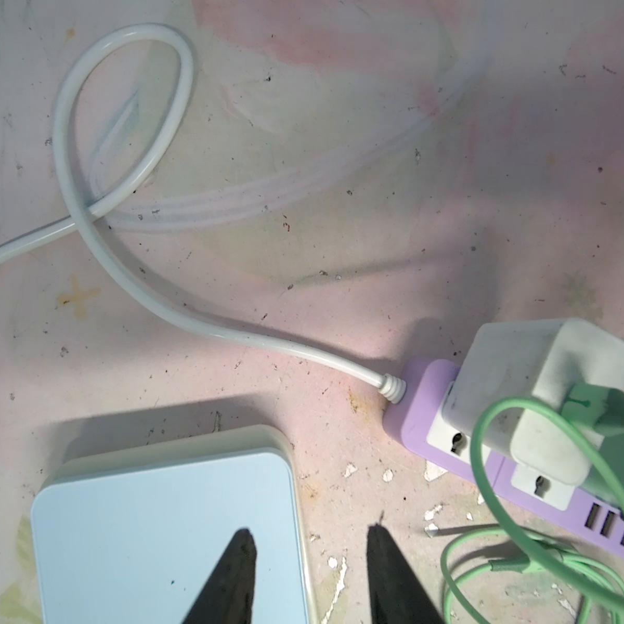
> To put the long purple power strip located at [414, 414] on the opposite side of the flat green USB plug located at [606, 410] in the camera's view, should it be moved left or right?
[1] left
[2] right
2
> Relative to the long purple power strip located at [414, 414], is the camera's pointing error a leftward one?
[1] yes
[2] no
1
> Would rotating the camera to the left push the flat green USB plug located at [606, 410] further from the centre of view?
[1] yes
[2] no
1
